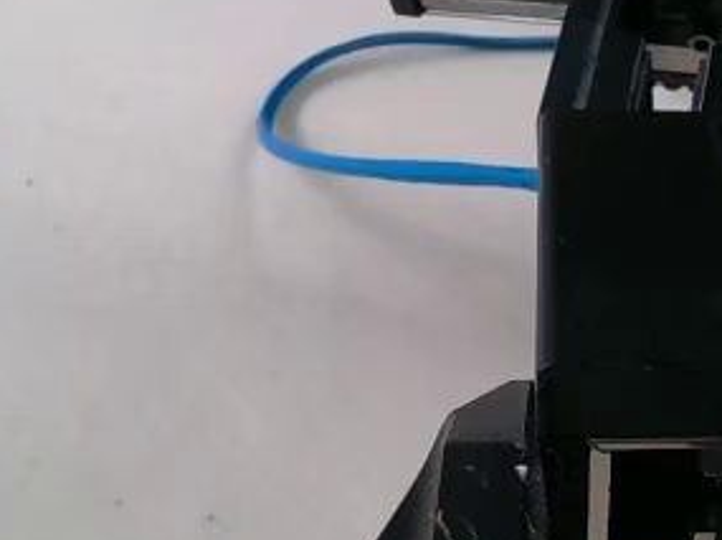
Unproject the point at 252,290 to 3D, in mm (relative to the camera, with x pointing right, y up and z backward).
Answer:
(-30, -6, -291)

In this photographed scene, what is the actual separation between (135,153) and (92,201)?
0.026 meters

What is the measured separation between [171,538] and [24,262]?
94mm

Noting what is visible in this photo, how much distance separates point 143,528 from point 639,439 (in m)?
0.172

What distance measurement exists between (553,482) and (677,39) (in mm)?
89

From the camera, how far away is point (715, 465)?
0.077 metres

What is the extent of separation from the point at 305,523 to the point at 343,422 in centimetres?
3.4

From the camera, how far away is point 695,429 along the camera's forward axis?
0.253ft

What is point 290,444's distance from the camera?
254 millimetres

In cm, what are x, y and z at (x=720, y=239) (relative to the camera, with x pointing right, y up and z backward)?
(3.5, 0.3, -9.3)

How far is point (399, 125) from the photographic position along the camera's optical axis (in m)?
0.364

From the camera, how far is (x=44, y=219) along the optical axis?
0.296 metres

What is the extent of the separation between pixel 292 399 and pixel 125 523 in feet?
0.179

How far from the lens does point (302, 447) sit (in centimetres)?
25.5

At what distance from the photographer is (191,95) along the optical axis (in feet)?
1.149

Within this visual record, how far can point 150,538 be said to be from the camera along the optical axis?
8.96 inches

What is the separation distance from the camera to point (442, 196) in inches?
13.41

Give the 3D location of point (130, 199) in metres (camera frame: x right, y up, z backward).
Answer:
(-0.066, 0.020, -0.308)
